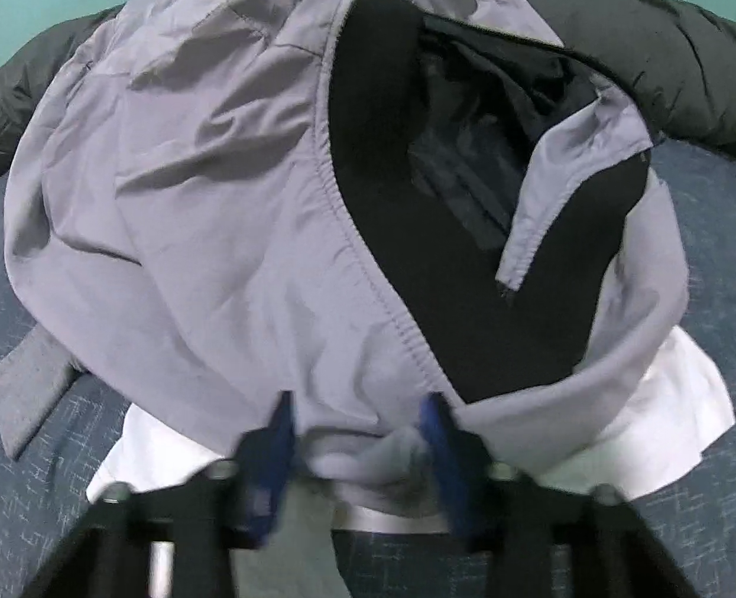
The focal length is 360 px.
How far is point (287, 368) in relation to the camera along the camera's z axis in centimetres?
12.9

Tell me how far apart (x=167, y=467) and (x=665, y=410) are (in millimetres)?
223

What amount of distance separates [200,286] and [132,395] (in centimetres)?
6.2

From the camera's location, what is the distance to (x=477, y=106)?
18.2 centimetres

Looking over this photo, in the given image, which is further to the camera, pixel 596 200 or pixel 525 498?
pixel 596 200

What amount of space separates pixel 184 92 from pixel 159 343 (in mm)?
138

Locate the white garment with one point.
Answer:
(675, 395)

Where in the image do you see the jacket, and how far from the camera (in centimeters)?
[221, 187], 15.8 centimeters

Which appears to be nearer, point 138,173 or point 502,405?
point 502,405

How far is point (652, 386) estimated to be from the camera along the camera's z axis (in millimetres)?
131

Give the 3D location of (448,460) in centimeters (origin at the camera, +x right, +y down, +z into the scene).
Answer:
(2.1, 4.1, 8.4)

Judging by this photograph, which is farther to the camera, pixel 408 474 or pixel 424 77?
pixel 424 77

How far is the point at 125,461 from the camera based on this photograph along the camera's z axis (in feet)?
0.401

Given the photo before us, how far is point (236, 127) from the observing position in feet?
0.484

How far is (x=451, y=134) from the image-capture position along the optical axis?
18.2cm

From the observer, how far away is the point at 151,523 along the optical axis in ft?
0.185

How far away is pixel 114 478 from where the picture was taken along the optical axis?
117mm

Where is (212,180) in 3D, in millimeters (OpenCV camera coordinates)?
(-75, -58, 158)

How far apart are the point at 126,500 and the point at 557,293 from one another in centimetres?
16.6
